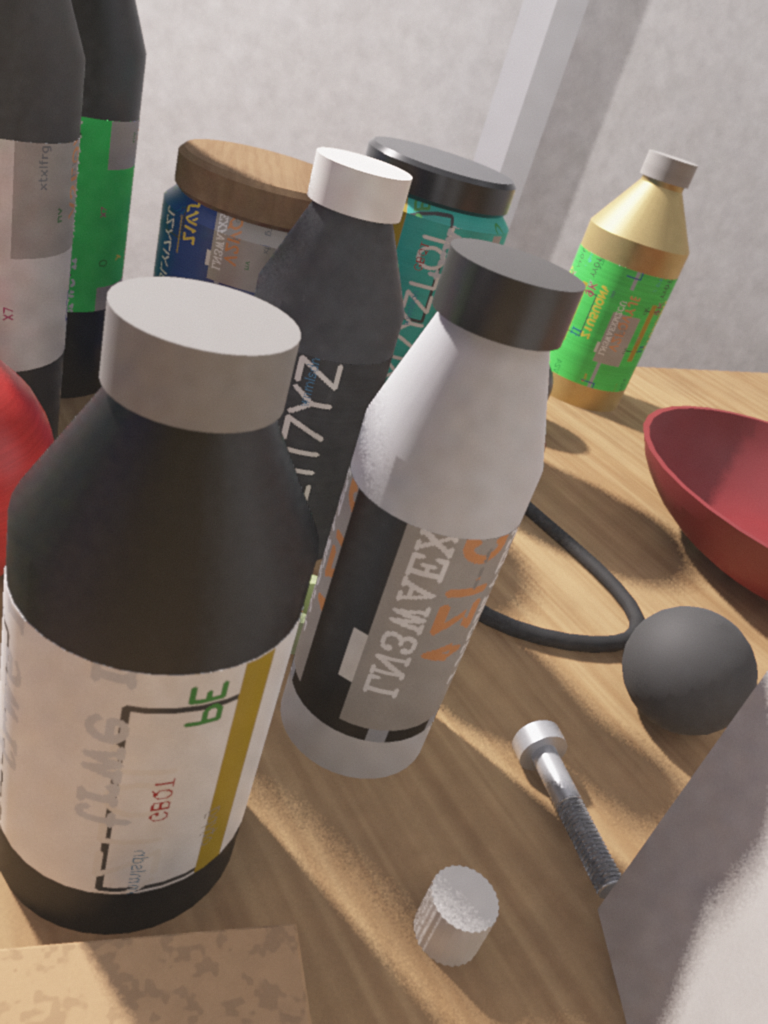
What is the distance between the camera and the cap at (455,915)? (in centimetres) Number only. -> 17.8
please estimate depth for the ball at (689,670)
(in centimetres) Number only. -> 25.0
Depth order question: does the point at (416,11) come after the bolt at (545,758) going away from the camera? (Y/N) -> Y
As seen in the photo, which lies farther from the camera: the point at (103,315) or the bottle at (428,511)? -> point at (103,315)
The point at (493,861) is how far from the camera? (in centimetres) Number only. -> 21.0
